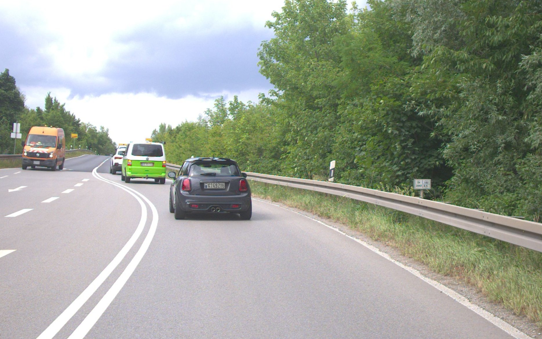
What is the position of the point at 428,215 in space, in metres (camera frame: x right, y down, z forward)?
(2.64, 0.77, 16.66)

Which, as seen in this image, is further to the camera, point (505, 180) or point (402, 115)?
point (402, 115)

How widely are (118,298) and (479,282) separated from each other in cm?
396

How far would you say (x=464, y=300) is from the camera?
1025 centimetres

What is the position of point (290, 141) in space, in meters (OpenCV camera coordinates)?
(0.87, -1.24, 44.65)

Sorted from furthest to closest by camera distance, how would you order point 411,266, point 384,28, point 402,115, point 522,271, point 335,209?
point 384,28
point 402,115
point 335,209
point 411,266
point 522,271

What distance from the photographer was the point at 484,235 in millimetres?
13492

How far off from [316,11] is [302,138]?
23.3ft

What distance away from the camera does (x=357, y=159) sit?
103 feet

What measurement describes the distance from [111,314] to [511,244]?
19.2ft

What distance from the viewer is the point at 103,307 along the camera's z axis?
9605 mm

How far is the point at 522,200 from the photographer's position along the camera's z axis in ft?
64.8

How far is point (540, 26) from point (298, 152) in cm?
2129

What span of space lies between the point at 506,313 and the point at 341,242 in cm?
753

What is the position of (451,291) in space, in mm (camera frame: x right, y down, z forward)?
(1972, 1322, 10921)

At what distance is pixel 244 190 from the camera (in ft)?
71.4

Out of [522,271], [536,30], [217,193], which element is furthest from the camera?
[217,193]

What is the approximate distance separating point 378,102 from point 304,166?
10.0m

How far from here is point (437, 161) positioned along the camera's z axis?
26813mm

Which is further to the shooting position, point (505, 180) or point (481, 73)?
point (481, 73)

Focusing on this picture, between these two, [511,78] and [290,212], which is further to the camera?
[290,212]

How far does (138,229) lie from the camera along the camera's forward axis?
1883 centimetres

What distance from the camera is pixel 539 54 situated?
21.1 m
